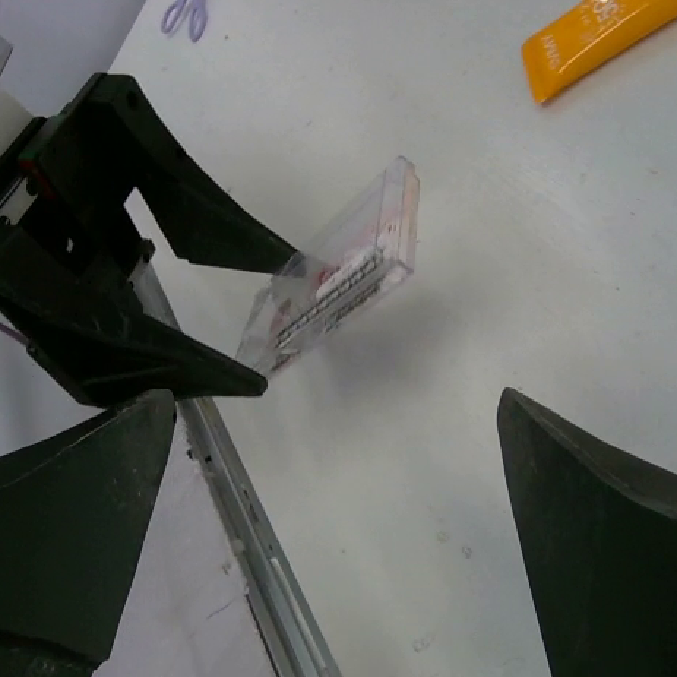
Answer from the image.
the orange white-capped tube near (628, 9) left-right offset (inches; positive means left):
-5.3
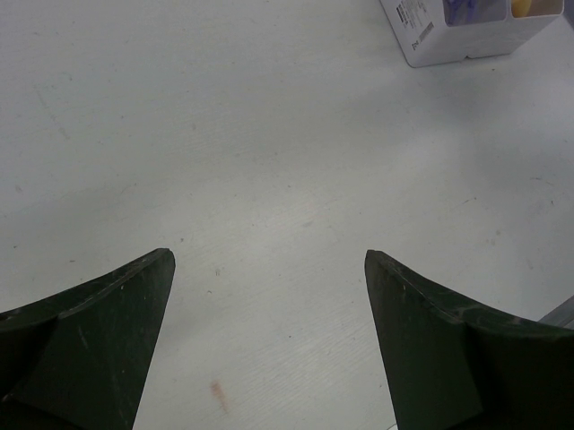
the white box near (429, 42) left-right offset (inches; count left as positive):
-7.0
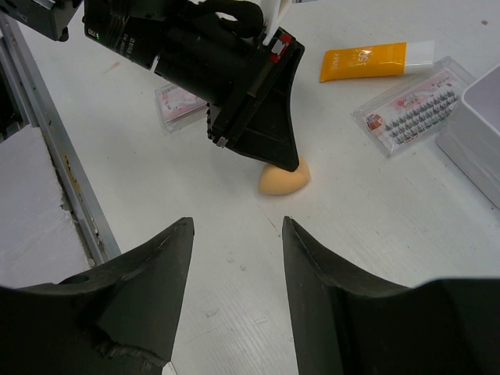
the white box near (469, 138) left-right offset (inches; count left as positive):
-7.5
